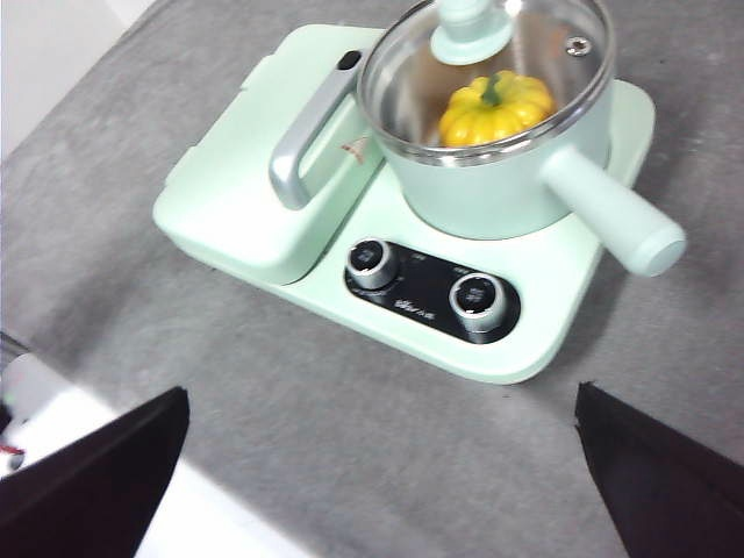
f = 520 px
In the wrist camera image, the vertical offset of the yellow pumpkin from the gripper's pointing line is 0.049 meters up.
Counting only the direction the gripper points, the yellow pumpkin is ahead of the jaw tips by 0.266 meters.
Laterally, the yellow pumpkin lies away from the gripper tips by 0.077 meters to the right.
